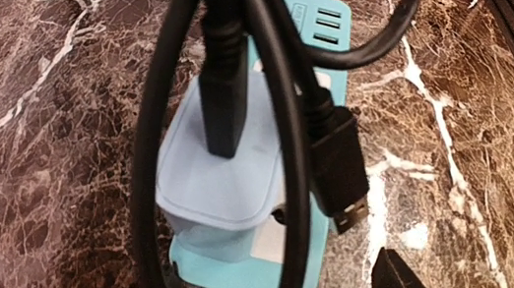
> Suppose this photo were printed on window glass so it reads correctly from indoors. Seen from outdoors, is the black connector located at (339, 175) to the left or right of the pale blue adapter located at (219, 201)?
Left.
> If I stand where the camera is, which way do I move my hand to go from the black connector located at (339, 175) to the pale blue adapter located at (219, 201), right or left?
Left.
